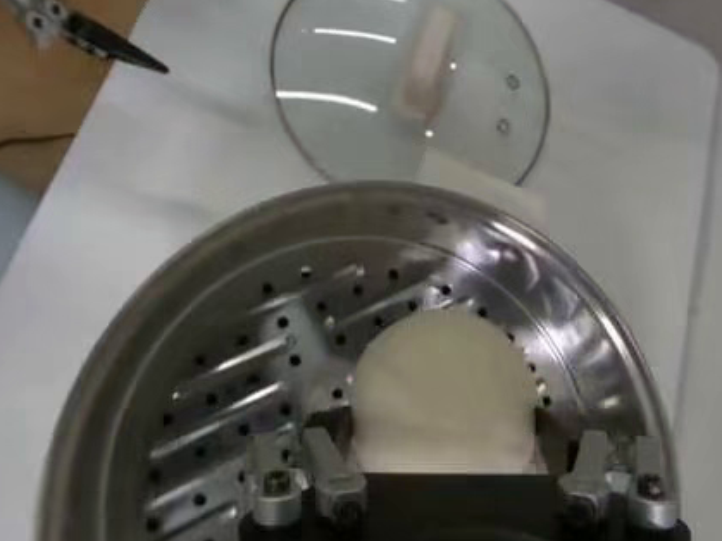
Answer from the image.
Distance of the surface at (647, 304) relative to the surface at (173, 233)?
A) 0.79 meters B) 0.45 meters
B

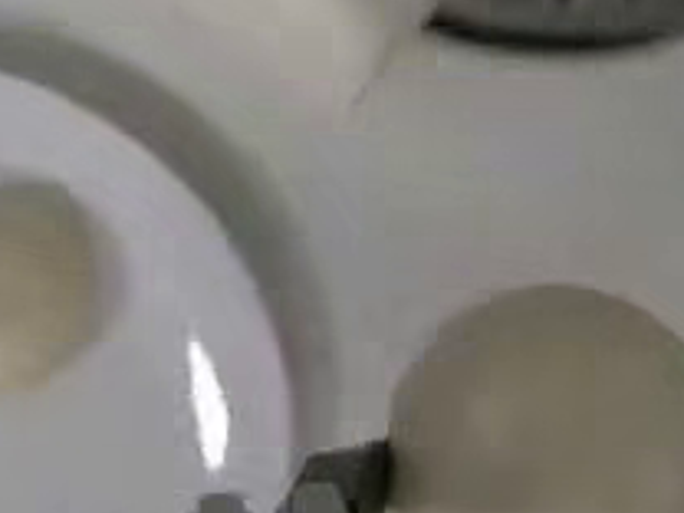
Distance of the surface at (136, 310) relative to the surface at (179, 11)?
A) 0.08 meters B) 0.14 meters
B

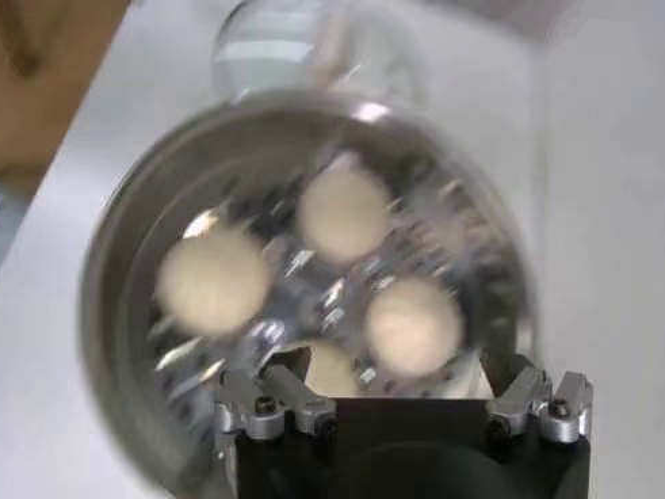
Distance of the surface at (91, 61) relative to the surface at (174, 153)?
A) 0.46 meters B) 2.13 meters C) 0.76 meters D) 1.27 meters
D

